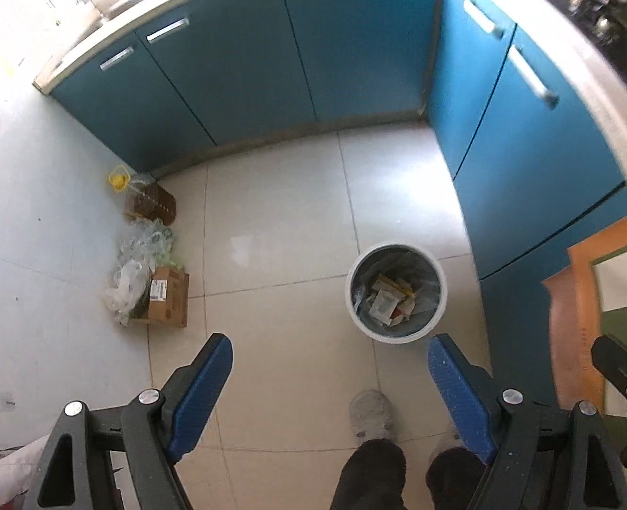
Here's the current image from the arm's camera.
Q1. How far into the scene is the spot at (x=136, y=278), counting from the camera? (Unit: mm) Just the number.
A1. 829

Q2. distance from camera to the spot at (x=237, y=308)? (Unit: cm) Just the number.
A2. 99.5

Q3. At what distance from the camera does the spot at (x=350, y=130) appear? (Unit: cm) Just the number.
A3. 110.3

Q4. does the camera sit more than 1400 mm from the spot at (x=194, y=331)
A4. Nope

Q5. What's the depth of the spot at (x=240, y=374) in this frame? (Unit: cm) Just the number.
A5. 92.5

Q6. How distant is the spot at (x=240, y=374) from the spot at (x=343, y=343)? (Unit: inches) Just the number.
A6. 14.6

